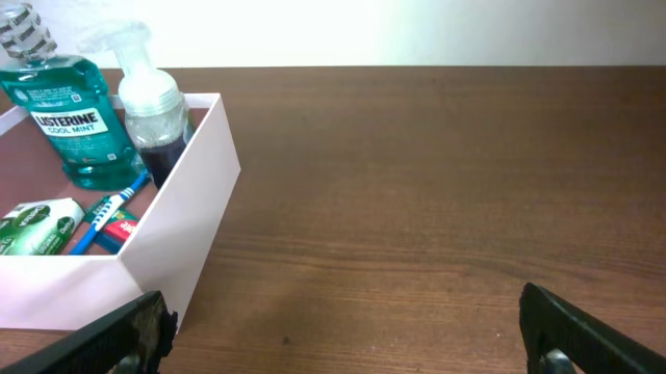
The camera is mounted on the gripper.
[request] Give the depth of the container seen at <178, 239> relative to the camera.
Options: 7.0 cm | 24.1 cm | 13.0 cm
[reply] 24.1 cm
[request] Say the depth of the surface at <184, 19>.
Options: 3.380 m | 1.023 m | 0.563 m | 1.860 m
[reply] 0.563 m
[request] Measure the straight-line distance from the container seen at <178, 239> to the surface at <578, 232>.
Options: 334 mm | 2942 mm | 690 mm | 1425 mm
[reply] 334 mm
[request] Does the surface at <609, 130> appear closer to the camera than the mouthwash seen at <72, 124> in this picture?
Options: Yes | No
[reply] No
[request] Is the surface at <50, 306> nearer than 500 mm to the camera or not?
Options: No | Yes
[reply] Yes
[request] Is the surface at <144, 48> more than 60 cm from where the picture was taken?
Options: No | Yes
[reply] No
